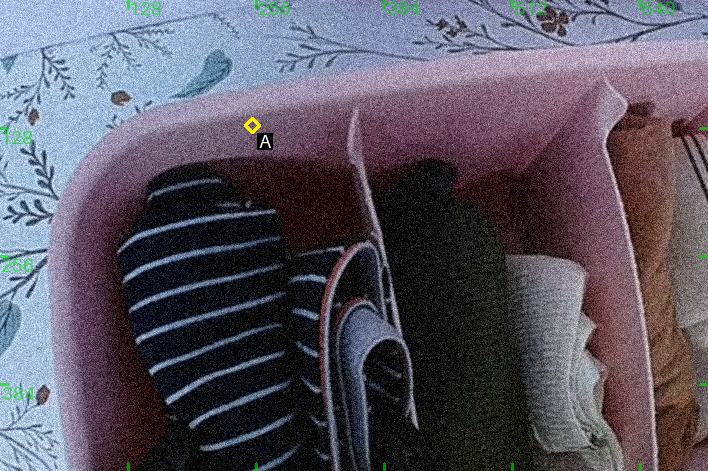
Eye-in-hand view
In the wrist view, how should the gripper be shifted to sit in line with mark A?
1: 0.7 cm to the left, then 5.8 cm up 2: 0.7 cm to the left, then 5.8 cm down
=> 1: 0.7 cm to the left, then 5.8 cm up
